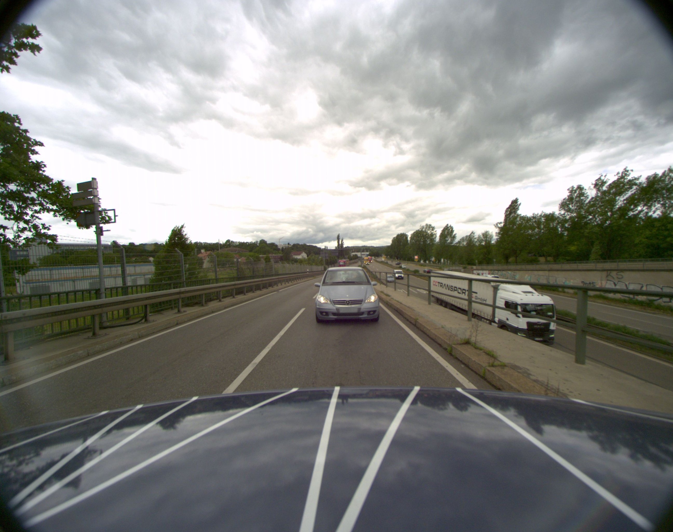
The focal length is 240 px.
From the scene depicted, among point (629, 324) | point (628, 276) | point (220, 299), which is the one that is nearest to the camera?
point (220, 299)

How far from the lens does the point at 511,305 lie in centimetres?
1905

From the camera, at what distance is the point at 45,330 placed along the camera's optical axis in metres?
4.17

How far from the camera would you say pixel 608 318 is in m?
22.9

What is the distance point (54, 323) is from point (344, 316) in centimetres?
567

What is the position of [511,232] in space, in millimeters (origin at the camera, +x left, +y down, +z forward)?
(-44062, -9068, 59840)

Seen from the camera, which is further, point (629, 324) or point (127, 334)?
point (629, 324)

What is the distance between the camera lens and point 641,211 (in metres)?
39.1

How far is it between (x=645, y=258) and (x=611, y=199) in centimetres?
1256

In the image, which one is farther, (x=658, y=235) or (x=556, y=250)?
(x=556, y=250)

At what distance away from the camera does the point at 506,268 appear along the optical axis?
164 feet

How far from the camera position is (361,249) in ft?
232

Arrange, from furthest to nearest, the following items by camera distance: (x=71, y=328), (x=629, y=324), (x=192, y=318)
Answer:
(x=629, y=324), (x=192, y=318), (x=71, y=328)

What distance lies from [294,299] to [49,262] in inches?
347

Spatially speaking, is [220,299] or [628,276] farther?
[628,276]

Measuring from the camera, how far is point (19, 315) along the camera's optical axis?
4.49 metres

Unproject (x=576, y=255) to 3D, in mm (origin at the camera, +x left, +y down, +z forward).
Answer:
(-54930, -3058, 54514)

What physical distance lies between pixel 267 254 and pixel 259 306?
19.1 m

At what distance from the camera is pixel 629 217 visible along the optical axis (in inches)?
1590

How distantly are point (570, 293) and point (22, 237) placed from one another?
52842 mm

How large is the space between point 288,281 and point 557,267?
168ft

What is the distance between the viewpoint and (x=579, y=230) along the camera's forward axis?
47.3m

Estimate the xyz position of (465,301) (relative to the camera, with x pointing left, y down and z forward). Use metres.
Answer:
(-12.41, 3.23, 23.05)
